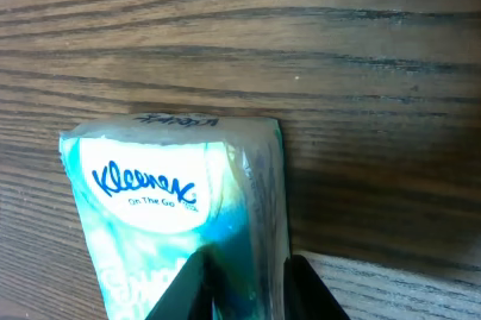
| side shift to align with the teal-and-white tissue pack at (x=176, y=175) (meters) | left: 0.02 |
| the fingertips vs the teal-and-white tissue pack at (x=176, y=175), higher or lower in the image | lower |
